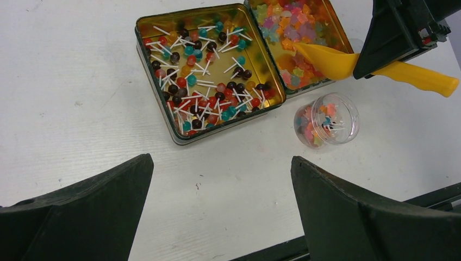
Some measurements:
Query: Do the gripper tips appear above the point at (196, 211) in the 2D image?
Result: Yep.
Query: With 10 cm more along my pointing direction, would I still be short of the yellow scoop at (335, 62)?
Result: Yep.
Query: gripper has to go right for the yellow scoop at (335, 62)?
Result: Yep.
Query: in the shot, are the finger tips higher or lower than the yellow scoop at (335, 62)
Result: Lower.
